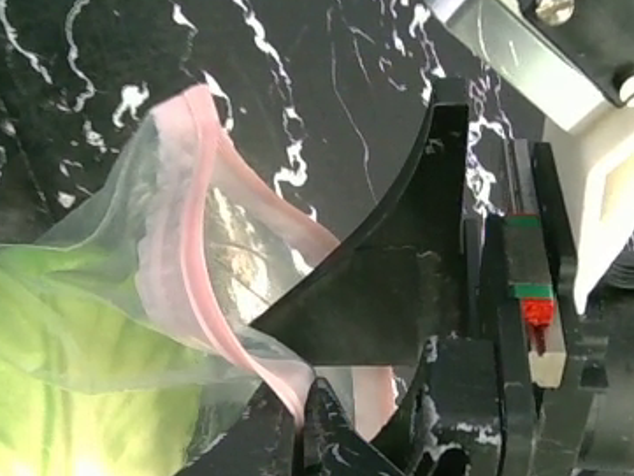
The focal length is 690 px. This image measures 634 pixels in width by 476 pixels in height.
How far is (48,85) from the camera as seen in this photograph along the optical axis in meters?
0.29

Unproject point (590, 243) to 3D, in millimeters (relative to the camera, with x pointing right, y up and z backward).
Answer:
(57, -1, -142)

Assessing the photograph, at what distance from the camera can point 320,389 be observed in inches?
5.08

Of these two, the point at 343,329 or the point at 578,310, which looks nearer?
the point at 578,310

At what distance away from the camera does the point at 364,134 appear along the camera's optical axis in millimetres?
389

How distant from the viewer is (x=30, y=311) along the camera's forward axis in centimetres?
20.2

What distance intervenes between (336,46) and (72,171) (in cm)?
16.1

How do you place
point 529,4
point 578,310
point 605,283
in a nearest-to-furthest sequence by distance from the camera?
1. point 529,4
2. point 578,310
3. point 605,283

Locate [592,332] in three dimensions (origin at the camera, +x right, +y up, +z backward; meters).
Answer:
(0.059, -0.020, -0.146)

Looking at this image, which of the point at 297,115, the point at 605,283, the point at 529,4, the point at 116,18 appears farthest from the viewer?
the point at 297,115

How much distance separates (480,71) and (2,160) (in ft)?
0.96

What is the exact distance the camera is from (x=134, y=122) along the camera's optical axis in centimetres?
31.4

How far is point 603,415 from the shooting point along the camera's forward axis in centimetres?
15.4

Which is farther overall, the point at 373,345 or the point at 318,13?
the point at 318,13

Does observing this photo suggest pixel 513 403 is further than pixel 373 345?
No

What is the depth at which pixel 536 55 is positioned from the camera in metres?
0.12

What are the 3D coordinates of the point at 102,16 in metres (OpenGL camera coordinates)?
(-0.094, 0.096, -0.308)

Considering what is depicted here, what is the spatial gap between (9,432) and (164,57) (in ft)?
0.63

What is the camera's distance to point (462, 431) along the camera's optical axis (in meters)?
0.12

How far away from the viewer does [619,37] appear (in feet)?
0.39

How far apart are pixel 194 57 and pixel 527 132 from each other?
0.795ft
